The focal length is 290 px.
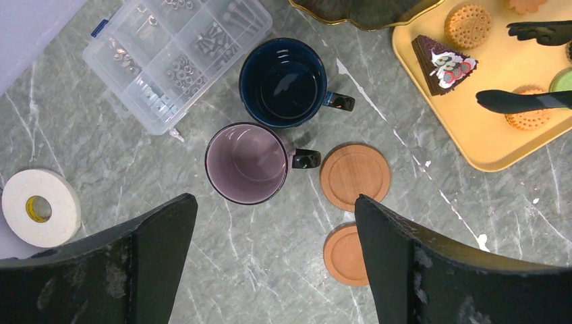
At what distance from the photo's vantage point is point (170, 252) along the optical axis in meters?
0.117

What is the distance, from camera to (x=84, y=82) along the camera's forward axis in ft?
1.318

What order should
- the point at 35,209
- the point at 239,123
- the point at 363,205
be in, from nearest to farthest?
1. the point at 363,205
2. the point at 239,123
3. the point at 35,209

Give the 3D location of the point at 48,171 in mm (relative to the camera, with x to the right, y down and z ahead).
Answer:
(-349, 12, 425)

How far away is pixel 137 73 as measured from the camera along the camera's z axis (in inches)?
13.82

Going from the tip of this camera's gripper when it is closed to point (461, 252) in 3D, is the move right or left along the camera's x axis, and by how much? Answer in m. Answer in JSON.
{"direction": "right", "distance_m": 0.053}

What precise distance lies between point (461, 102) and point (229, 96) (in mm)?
292

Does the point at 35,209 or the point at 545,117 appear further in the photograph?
the point at 35,209

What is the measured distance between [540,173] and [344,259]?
0.269m

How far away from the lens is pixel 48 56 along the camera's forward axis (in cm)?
40.2

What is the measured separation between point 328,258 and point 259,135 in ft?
0.632

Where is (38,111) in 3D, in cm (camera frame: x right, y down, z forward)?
(-35.7, -7.5, 41.7)

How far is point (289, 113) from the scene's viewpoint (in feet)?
1.227

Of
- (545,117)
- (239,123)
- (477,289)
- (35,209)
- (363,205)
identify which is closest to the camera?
(477,289)

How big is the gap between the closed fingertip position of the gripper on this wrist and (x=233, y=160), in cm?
23.7

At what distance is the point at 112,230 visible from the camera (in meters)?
0.096

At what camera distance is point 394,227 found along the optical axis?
0.317 ft

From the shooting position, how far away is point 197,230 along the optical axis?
420 mm

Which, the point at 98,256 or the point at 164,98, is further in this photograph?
the point at 164,98

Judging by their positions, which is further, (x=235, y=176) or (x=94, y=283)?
(x=235, y=176)

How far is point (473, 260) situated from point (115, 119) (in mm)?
449

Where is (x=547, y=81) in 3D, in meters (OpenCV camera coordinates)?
(0.309, -0.097, 0.339)

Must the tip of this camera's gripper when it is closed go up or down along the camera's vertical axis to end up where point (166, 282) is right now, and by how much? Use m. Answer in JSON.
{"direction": "down", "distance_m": 0.029}

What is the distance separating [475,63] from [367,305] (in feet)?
1.119

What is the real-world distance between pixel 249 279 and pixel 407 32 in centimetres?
39.0

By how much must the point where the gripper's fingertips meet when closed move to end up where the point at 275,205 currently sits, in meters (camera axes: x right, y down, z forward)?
(-0.007, 0.040, 0.253)

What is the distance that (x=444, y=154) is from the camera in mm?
368
